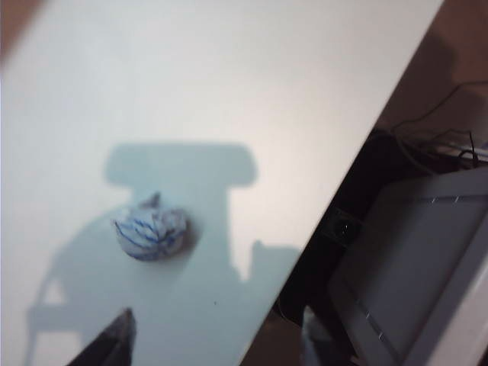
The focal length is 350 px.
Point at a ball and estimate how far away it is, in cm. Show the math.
Location: (152, 226)
Opposite edges: (123, 249), (184, 211)
Apparent size = √((184 − 123)² + (249 − 211)²) = 72 px
Actual size ≈ 3.9 cm
Depth = focal length × actual size ÷ apparent size = 350 × 3.9 ÷ 72 = 19.0 cm
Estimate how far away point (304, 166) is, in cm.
21.5
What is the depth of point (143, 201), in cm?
21.3
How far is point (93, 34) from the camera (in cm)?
21.5
